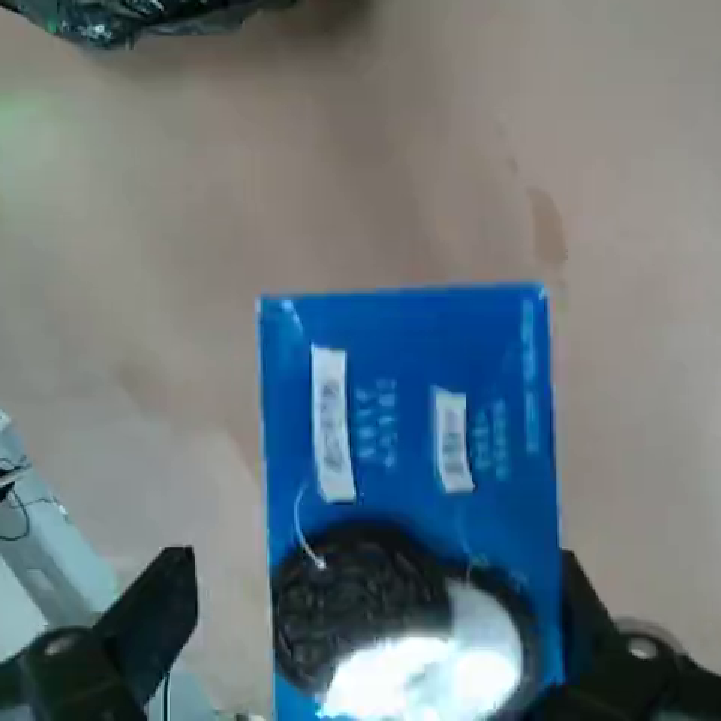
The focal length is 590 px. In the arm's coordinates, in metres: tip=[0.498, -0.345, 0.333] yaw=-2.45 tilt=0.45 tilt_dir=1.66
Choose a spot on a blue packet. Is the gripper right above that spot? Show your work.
Blue packet: pixel (415, 518)
Where the gripper would land: (371, 557)
Offset right in the picture ~ 0.015 m
Offset up in the picture ~ 0.026 m
Picture right, in the arm's axes = (cos(yaw), sin(yaw)) = (cos(-2.45), sin(-2.45)) = (-0.770, -0.638)
Picture up, in the arm's axes = (-sin(yaw), cos(yaw)) = (0.638, -0.770)
Move = offset right * picture right + offset up * picture up = 0.015 * (-0.770, -0.638) + 0.026 * (0.638, -0.770) = (0.005, -0.030) m
Target = tip + move = (0.498, -0.345) + (0.005, -0.030) = (0.503, -0.375) m
Distance to move = sqrt(0.005**2 + (-0.030)**2) = 0.030 m
Lined up (within 0.02 m)? 0.030 >= 0.02, so no
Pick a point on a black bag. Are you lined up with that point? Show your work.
Black bag: pixel (96, 23)
Where the gripper would land: (371, 557)
Offset right in the picture ~ -0.288 m
Offset up in the picture ~ 0.142 m
Picture right, in the arm's axes = (cos(yaw), sin(yaw)) = (cos(-2.45), sin(-2.45)) = (-0.770, -0.638)
Picture up, in the arm's axes = (-sin(yaw), cos(yaw)) = (0.638, -0.770)
Move = offset right * picture right + offset up * picture up = -0.288 * (-0.770, -0.638) + 0.142 * (0.638, -0.770) = (0.312, 0.074) m
Target = tip + move = (0.498, -0.345) + (0.312, 0.074) = (0.810, -0.271) m
Distance to move = sqrt(0.312**2 + 0.074**2) = 0.321 m
Lined up (within 0.02 m)? 0.321 >= 0.02, so no
